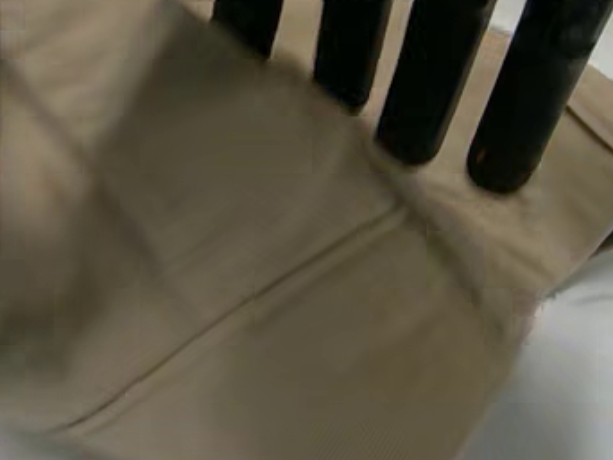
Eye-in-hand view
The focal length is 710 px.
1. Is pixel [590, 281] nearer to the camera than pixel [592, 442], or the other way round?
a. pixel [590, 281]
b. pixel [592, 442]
b
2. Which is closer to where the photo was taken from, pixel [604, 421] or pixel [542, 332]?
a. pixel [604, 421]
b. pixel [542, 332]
a
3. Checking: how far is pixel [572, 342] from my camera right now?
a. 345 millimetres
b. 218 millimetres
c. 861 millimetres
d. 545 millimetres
b
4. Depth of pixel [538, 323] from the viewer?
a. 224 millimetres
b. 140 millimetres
a
